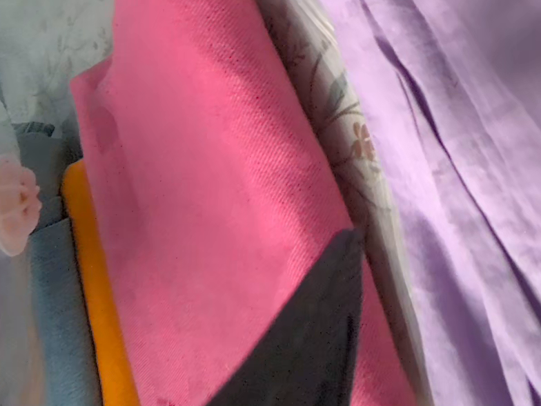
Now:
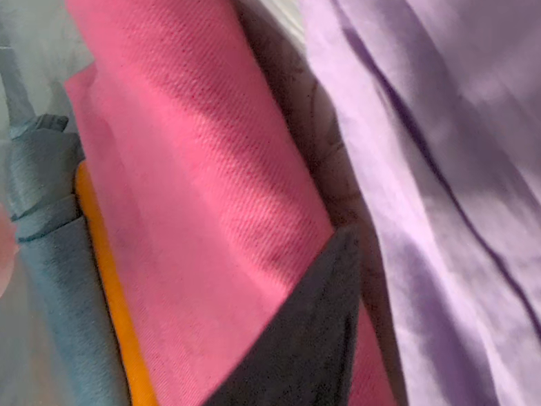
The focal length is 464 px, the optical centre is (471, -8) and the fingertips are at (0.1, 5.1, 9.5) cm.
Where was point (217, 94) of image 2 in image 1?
[250, 61]
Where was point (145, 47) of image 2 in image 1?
[195, 22]
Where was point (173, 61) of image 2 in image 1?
[216, 34]
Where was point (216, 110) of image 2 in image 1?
[249, 74]
